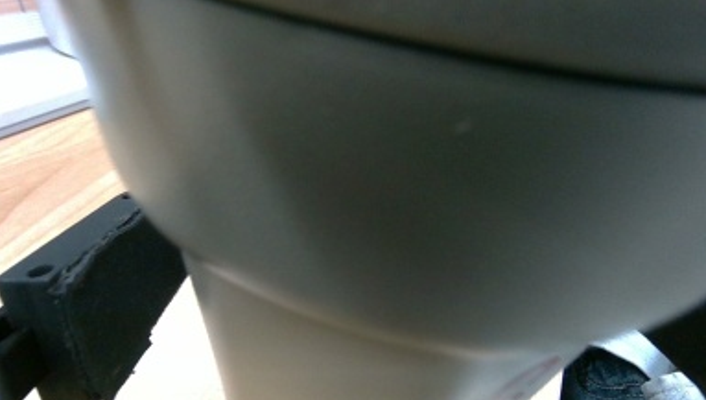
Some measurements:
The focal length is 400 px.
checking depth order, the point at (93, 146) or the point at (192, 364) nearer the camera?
the point at (192, 364)

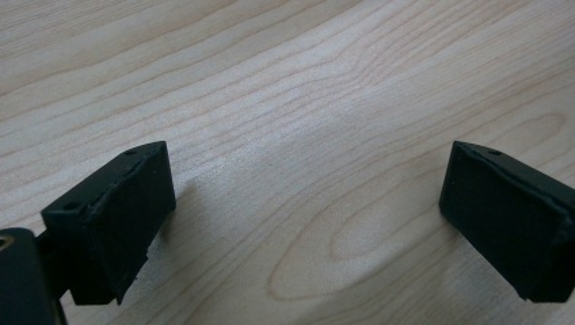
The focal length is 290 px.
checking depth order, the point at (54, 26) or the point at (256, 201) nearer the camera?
the point at (256, 201)

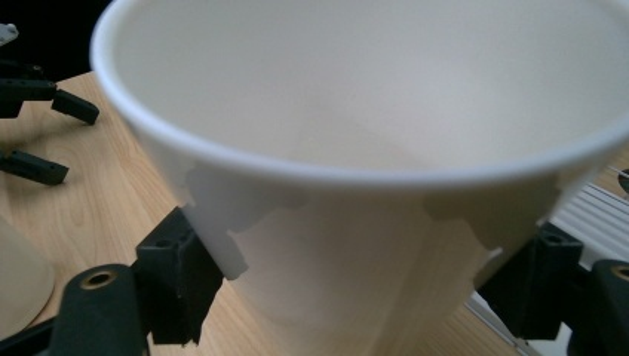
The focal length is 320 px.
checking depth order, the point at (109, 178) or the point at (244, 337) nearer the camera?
the point at (244, 337)

